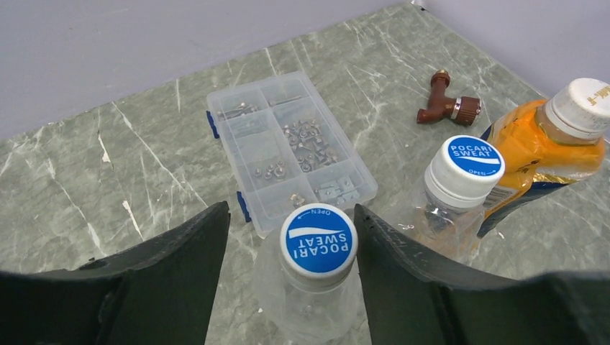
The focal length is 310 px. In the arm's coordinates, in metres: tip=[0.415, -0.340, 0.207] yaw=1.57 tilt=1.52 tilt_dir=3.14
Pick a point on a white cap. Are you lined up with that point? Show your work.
White cap: pixel (577, 111)
Where the gripper would land, going straight down: (283, 305)
Error right in the picture ≈ 0.149 m
Error up in the picture ≈ 0.051 m
Picture right, in the arm's axes = (cos(yaw), sin(yaw)) = (cos(1.57), sin(1.57)) = (0.001, 1.000)
Picture up, in the arm's axes = (-sin(yaw), cos(yaw)) = (-1.000, 0.001)
Move = error right · picture right + error up · picture up = 0.149 · (0.001, 1.000) + 0.051 · (-1.000, 0.001) = (-0.051, 0.149) m
Goal = tip + move = (0.415, -0.340) + (-0.051, 0.149) = (0.364, -0.191) m
Length of the move = √((-0.051)² + 0.149²) = 0.157 m
Lined up (within 0.02 m)? 0.157 ≥ 0.02, so no
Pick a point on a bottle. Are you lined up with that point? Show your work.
Bottle: pixel (547, 136)
Where the gripper would land, going straight down: (283, 305)
Error right in the picture ≈ 0.147 m
Error up in the picture ≈ 0.052 m
Picture right, in the arm's axes = (cos(yaw), sin(yaw)) = (cos(1.57), sin(1.57)) = (0.001, 1.000)
Picture up, in the arm's axes = (-sin(yaw), cos(yaw)) = (-1.000, 0.001)
Move = error right · picture right + error up · picture up = 0.147 · (0.001, 1.000) + 0.052 · (-1.000, 0.001) = (-0.052, 0.147) m
Goal = tip + move = (0.415, -0.340) + (-0.052, 0.147) = (0.363, -0.193) m
Length of the move = √((-0.052)² + 0.147²) = 0.156 m
Lined up (within 0.02 m)? 0.156 ≥ 0.02, so no
